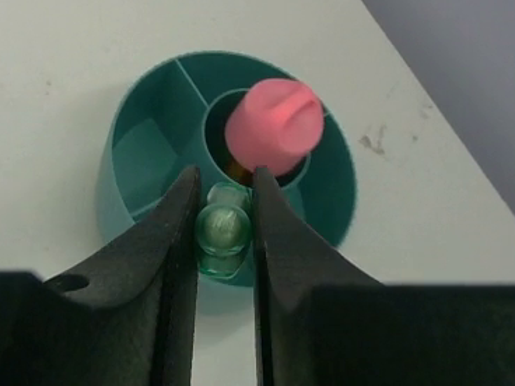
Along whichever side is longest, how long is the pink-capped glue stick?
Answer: 6.1 cm.
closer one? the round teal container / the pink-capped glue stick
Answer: The pink-capped glue stick.
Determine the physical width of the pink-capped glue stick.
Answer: 4.0 cm.
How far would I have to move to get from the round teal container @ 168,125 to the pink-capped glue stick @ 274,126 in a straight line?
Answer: 11.8 cm.
